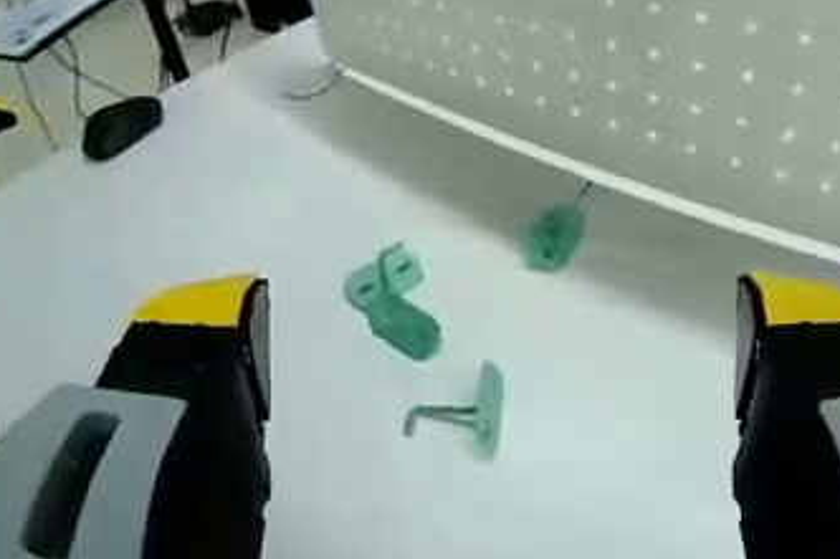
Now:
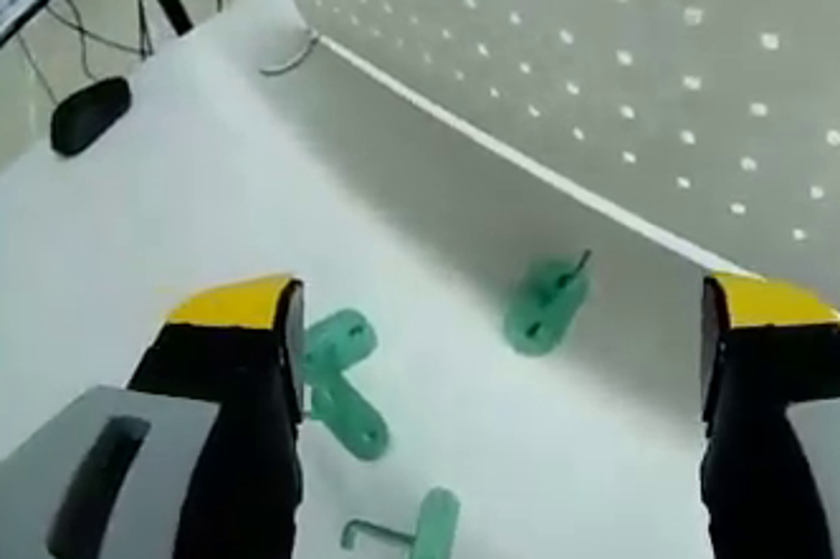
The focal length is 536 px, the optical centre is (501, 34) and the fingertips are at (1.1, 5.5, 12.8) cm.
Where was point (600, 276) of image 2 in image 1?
[598, 217]
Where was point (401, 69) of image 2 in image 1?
[424, 86]
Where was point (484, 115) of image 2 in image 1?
[498, 113]
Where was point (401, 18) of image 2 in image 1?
[433, 41]
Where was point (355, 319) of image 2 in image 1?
[402, 258]
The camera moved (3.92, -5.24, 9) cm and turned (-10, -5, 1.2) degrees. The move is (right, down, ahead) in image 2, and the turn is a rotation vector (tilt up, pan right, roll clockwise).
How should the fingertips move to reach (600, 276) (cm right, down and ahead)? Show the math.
In image 1: (598, 217)
Lens distortion: large, but it mostly cancels out here
With the camera's turn undone = (598, 217) rotated by (10, 5, -1.2) degrees = (645, 117)
Disparity in y = 117 - 276 = -159 px
Pixels from centre = 117 - 34 = 83 px
Depth = (focal length * move down - pixels from centre * move ahead) / disparity = (536 * (-5.24) - 83 * 9) / (-159) = (-2808.64 - 747) / (-159) = -3555.64 / (-159) = 22.4 cm
Right of the camera ≈ 4.5 cm
Down from the camera ≈ 11.1 cm
Offset = (right, down, depth) - fingertips = (4.5, 11.1, 22.4) - (1.1, 5.5, 12.8) = (3.4, 5.6, 9.6) cm
Is that point where the fingertips would close? no
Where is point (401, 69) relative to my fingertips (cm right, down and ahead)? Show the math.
In image 1: (424, 86)
Lens distortion: small
With the camera's turn undone = (424, 86) rotated by (10, 5, -1.2) degrees = (472, -7)
Disparity in y = -7 - 69 = -76 px
Pixels from centre = -7 - 34 = -41 px
Depth = (focal length * move down - pixels from centre * move ahead) / disparity = (536 * (-5.24) - (-41) * 9) / (-76) = (-2808.64 - (-369)) / (-76) = -2439.64 / (-76) = 32.1 cm
Right of the camera = (x - centre x) * depth / focal length = (401 - 501) * 32.1 / 536 = -6.0 cm
Down from the camera = (y - centre y) * depth / focal length = (69 - 34) * 32.1 / 536 = 2.1 cm
Offset = (right, down, depth) - fingertips = (-6.0, 2.1, 32.1) - (1.1, 5.5, 12.8) = (-7.1, -3.4, 19.3) cm
Is that point where the fingertips would close? no
